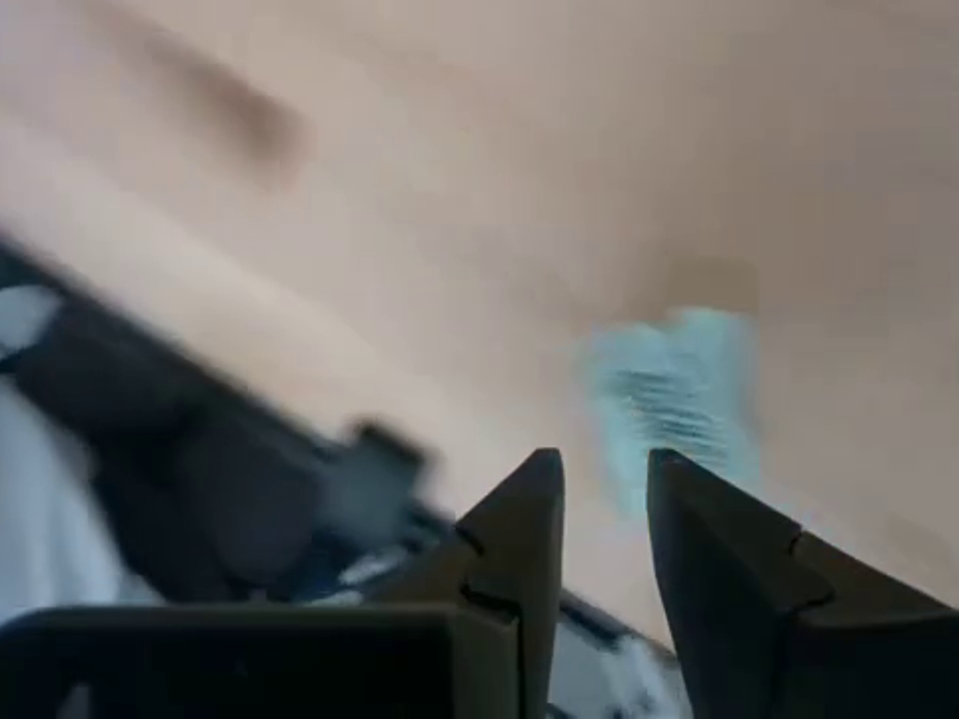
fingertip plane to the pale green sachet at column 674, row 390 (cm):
4.0
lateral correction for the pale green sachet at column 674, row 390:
right
